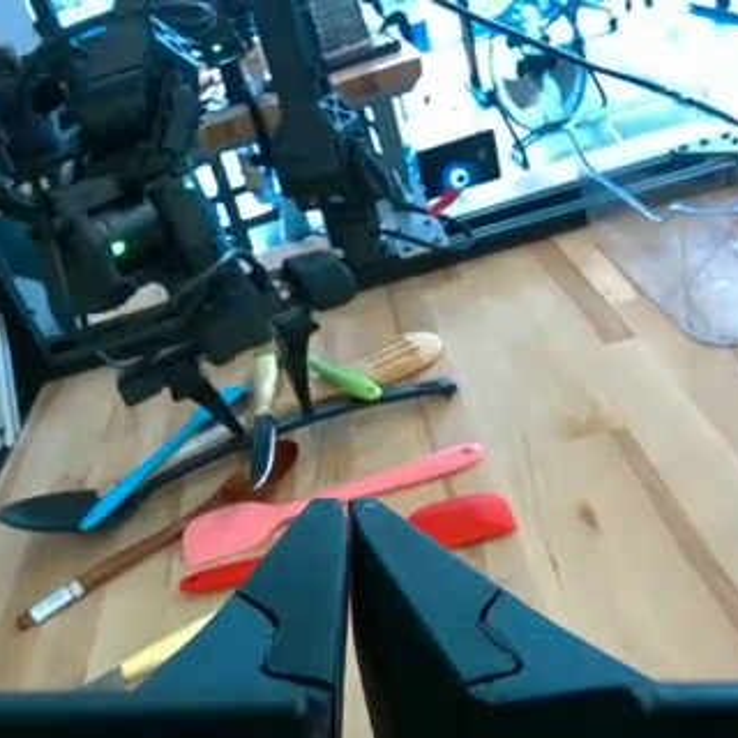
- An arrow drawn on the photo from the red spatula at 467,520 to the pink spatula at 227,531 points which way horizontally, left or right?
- Left
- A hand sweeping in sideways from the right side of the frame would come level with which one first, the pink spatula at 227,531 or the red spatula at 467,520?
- The red spatula
